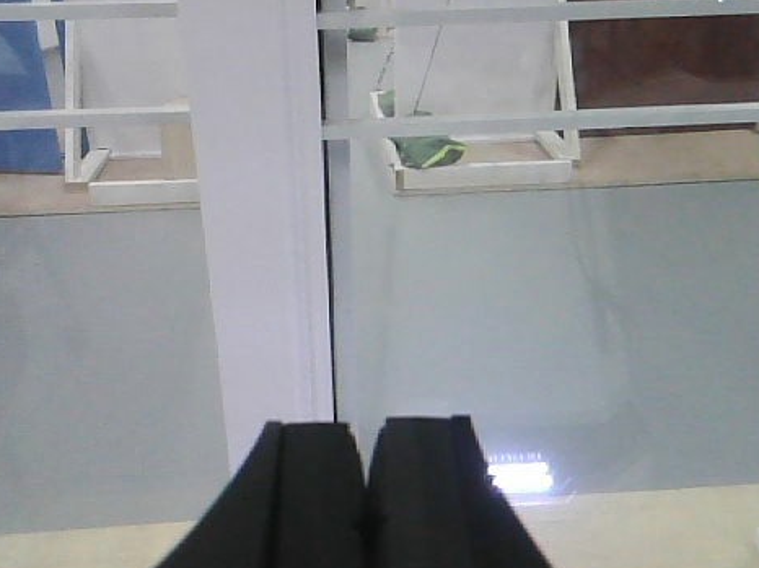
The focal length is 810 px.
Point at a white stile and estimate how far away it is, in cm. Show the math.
Location: (261, 209)
Opposite edges: (200, 192), (321, 178)
Apparent size = √((321 − 200)² + (192 − 178)²) = 122 px
True size ≈ 7.4 cm
Depth = focal length × true size ÷ apparent size = 810 × 7.4 ÷ 122 = 49.1 cm
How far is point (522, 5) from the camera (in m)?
0.487
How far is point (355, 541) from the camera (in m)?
0.088
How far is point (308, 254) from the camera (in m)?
0.514
